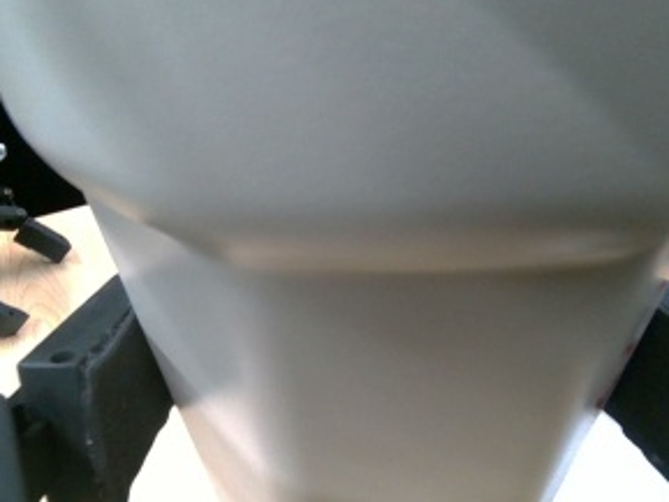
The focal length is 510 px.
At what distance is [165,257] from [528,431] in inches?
2.02

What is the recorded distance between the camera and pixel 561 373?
0.06 meters

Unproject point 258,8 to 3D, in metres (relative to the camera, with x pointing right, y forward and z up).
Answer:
(-0.006, 0.039, 0.019)

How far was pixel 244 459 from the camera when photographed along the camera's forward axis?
2.89 inches

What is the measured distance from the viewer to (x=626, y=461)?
249 millimetres

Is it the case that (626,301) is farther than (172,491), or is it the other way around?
(172,491)

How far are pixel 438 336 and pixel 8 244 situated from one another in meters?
0.49

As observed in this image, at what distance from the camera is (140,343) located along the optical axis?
0.250ft

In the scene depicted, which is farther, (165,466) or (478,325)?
(165,466)

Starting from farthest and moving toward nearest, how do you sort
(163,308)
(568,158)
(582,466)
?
(582,466)
(163,308)
(568,158)

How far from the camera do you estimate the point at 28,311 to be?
366mm

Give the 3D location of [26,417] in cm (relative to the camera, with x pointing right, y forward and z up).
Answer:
(-4.1, 6.7, -2.2)

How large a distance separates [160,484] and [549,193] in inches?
10.47

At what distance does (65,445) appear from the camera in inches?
2.64

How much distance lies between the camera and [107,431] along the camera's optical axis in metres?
0.07

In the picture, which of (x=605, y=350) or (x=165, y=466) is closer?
(x=605, y=350)

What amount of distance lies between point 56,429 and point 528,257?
0.06 metres

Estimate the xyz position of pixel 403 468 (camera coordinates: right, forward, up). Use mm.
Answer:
(9, 69, -30)

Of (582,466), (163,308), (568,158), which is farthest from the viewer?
(582,466)

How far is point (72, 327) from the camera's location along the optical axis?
7.3 cm

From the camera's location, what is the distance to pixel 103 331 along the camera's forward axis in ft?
0.23

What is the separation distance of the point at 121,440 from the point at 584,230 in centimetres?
6.6

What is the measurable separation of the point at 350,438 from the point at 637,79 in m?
0.05
